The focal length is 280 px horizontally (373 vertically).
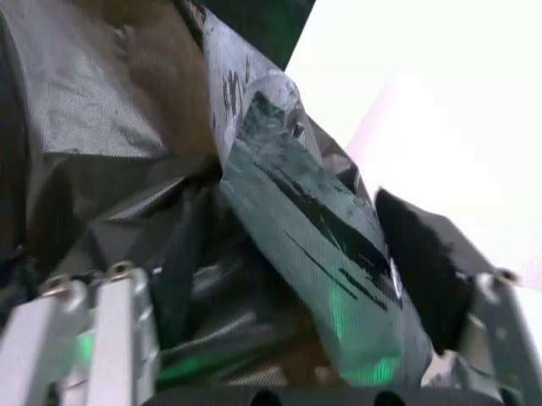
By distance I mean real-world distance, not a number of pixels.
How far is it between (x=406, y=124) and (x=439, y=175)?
0.375 feet

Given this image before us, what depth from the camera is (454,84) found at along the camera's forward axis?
55.3 centimetres

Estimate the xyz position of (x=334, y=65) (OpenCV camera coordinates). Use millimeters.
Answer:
(139, -226, 592)

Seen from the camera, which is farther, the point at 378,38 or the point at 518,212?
the point at 378,38

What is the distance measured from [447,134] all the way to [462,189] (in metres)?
0.09

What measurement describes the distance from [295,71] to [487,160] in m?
0.38

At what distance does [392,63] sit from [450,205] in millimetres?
286

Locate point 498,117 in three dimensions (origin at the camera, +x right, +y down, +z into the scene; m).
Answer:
(0.412, -0.119, 0.494)

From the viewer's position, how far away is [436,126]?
57.4cm

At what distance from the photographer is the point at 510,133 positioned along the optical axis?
480 millimetres

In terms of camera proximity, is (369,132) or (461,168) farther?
(369,132)

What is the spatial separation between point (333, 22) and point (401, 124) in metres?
0.24

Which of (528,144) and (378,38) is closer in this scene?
(528,144)

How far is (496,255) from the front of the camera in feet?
1.59

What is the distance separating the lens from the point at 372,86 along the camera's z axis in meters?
0.69

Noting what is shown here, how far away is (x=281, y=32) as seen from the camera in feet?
1.39

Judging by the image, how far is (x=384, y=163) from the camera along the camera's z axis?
0.66 m

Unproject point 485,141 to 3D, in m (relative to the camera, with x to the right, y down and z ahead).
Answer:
(0.399, -0.089, 0.507)

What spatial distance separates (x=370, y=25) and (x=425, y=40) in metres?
0.14

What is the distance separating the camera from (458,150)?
541 millimetres

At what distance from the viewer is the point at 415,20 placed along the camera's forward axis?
2.030 ft
